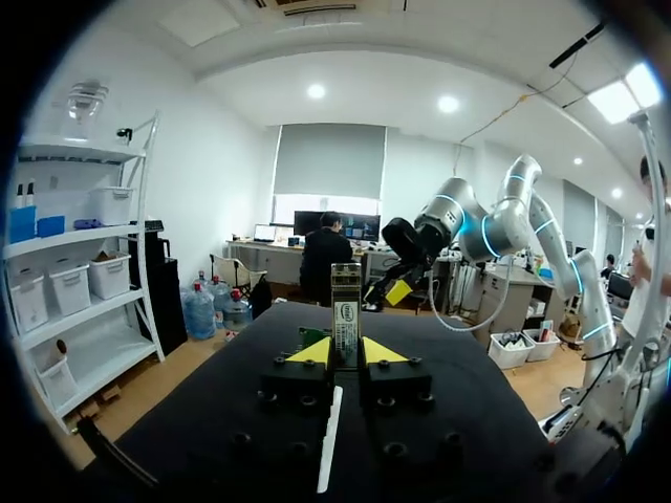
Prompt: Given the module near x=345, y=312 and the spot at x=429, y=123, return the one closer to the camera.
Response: The module near x=345, y=312

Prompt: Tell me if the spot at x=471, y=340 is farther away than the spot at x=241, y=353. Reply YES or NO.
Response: YES

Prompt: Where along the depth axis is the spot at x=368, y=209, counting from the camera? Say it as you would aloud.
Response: Three hundred seven centimetres

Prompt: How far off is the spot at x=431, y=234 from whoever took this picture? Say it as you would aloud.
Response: Forty-one centimetres

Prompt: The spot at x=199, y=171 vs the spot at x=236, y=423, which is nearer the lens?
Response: The spot at x=236, y=423

